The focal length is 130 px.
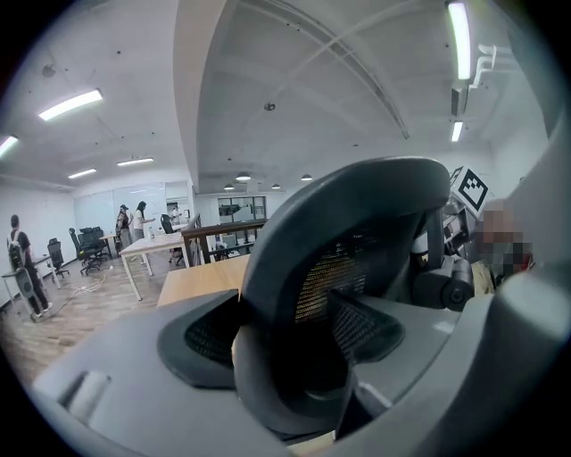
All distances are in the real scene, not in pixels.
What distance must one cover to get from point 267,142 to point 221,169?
10.702 feet

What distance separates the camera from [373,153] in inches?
179.40

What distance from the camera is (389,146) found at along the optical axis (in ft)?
12.979

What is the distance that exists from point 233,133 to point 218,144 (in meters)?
0.831

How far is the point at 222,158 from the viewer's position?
5130 mm

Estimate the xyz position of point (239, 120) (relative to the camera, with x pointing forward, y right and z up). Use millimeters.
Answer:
(2942, -1223, 2857)

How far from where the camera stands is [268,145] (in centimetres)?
464.0

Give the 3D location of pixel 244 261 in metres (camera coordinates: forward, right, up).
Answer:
(1.058, -0.339, -0.281)

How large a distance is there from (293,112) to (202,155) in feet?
12.868

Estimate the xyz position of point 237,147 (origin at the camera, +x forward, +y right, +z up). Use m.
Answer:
(4.461, -1.778, 2.961)

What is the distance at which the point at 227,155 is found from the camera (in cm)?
495.7

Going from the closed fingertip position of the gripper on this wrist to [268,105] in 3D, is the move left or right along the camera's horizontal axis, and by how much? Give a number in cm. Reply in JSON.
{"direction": "left", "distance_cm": 29.3}

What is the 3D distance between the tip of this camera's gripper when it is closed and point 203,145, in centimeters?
552.2

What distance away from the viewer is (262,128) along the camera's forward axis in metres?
3.527

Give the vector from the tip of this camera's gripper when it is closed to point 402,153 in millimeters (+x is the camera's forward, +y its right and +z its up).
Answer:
(3501, 4258, 2706)

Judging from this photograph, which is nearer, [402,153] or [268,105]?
[268,105]

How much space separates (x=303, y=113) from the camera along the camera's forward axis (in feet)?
9.657

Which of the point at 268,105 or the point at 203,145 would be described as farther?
the point at 203,145

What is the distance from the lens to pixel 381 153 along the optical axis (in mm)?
4293

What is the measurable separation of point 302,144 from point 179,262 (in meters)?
5.516

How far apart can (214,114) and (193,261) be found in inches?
139.09

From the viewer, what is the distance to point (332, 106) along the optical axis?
2.599m

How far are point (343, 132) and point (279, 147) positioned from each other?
8.058 feet
